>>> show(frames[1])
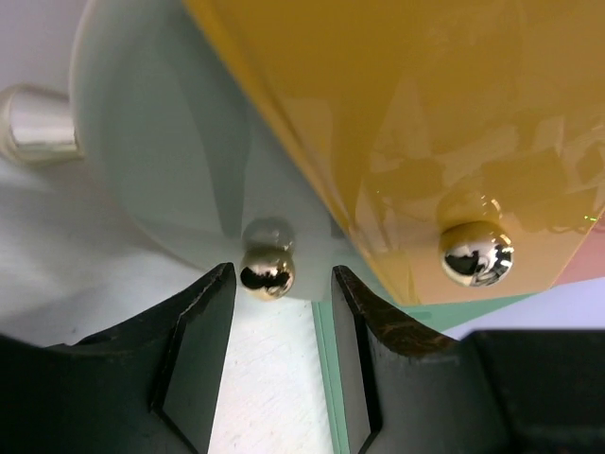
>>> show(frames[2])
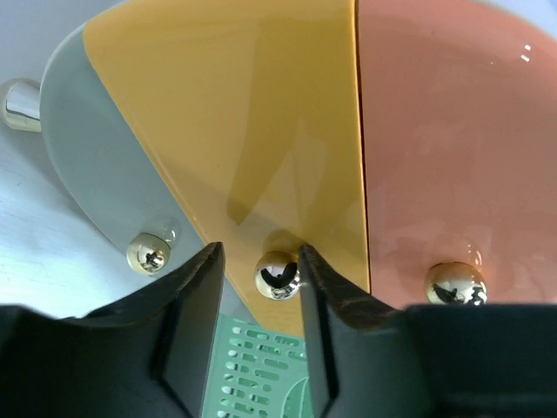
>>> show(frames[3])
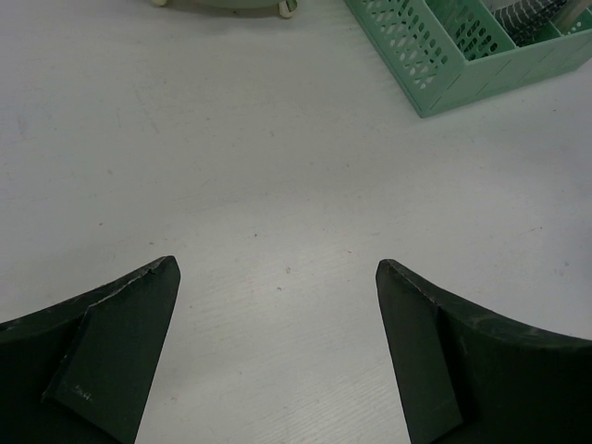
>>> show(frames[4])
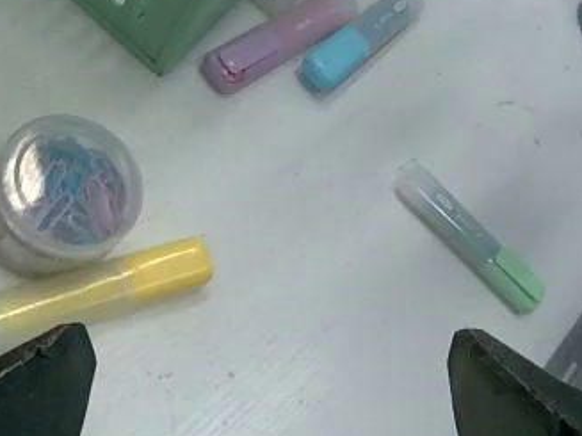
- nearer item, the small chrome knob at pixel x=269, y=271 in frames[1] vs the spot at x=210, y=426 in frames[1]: the spot at x=210, y=426 in frames[1]
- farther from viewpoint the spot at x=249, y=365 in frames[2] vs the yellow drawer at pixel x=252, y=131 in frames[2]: the spot at x=249, y=365 in frames[2]
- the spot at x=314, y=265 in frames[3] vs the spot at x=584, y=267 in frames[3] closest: the spot at x=314, y=265 in frames[3]
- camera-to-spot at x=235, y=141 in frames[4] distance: 39 cm
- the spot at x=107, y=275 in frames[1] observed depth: 15 cm
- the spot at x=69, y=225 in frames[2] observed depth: 20 cm
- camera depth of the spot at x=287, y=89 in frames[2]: 10 cm
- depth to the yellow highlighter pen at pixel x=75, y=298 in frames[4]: 31 cm
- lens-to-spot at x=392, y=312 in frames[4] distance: 40 cm
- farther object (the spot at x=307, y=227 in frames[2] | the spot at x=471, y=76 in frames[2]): the spot at x=307, y=227 in frames[2]
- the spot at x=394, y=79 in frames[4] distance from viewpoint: 46 cm
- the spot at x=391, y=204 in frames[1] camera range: 11 cm
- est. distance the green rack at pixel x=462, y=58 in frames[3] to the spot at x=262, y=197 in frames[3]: 25 cm
